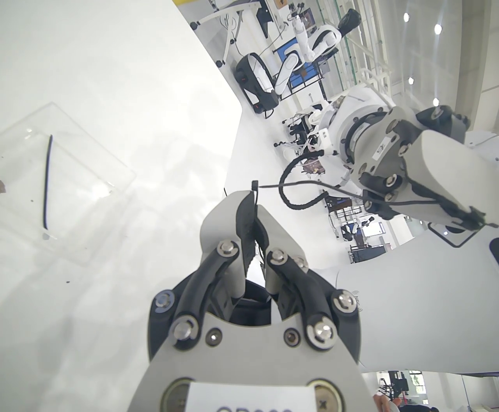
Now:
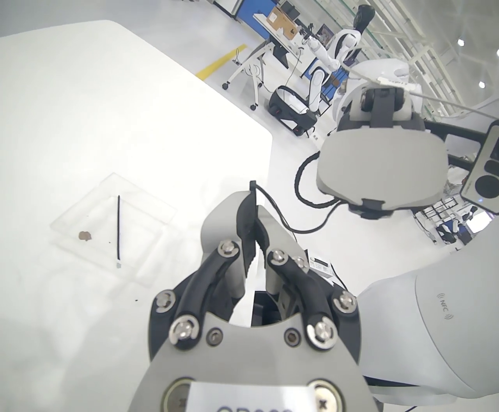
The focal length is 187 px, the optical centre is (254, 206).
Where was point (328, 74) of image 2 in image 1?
[301, 62]
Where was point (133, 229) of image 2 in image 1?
[68, 186]
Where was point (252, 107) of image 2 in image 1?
[218, 64]
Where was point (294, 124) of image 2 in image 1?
[256, 99]
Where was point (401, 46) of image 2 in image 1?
[365, 63]
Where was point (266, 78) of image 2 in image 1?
[240, 37]
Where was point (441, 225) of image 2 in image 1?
[345, 225]
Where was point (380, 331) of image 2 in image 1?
hidden
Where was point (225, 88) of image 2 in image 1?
[193, 28]
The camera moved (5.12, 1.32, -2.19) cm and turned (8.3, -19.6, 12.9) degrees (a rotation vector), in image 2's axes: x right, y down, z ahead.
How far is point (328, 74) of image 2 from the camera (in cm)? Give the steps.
Match in image 1: (301, 62)
Lens distortion: small
Without the rotation = (301, 62) rotated by (-8.3, 19.6, -12.9) degrees = (335, 74)
Shift in x = 335 - 328 = 7 px, too small to triangulate
Estimated depth: about 224.6 cm
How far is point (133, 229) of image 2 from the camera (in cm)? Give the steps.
Match in image 1: (68, 186)
Lens distortion: too large to triangulate
Estimated depth: about 24.8 cm
